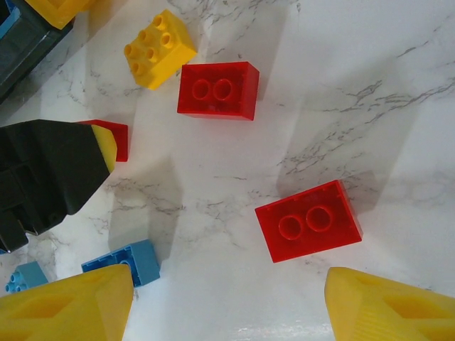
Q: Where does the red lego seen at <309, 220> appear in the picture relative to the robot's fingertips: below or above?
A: above
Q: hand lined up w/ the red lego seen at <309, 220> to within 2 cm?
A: no
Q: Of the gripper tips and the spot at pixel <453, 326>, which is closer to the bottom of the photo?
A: the spot at pixel <453, 326>
